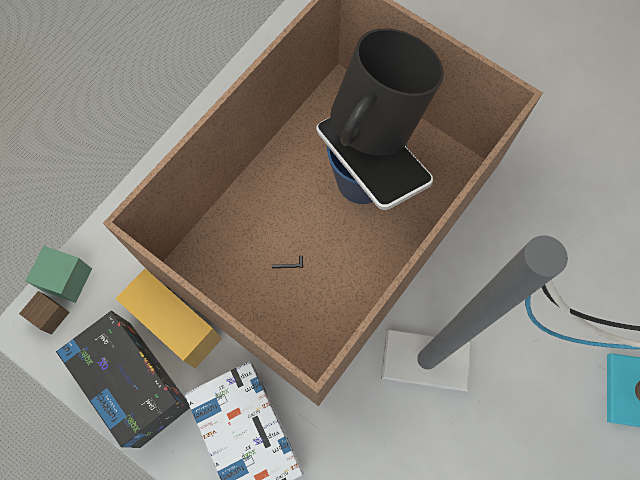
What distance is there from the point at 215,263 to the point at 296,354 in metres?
0.148

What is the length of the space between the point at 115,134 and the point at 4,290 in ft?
1.758

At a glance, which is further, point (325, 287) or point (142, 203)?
point (325, 287)

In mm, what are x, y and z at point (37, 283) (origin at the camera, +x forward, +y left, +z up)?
(709, 320, -49)

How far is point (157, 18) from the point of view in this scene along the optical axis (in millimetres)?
1980

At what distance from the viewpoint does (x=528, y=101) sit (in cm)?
66.0

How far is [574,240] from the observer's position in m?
0.772

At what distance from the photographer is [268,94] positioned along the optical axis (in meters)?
0.722

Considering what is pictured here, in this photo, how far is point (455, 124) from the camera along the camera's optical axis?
0.784 metres

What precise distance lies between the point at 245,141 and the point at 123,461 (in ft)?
3.680

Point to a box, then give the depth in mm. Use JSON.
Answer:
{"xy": [243, 428], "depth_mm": 640}

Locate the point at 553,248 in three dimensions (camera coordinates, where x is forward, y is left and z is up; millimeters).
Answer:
(337, -126, -5)

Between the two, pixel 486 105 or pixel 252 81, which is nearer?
pixel 252 81

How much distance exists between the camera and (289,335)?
28.80 inches

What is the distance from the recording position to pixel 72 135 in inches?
72.73

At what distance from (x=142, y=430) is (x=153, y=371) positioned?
59 millimetres

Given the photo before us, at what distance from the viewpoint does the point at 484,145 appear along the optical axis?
0.779 metres

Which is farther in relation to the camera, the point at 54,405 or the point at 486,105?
the point at 54,405
